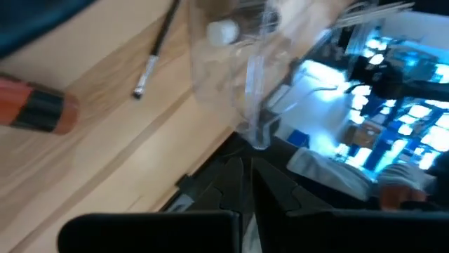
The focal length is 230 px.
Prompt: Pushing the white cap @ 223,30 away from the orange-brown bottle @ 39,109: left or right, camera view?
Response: right

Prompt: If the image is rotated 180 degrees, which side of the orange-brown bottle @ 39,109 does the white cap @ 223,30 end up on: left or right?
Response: left

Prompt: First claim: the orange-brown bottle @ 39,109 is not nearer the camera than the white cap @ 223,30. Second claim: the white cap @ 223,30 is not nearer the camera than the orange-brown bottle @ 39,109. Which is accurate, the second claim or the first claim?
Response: the second claim

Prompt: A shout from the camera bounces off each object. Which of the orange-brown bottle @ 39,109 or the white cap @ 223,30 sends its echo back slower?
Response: the white cap

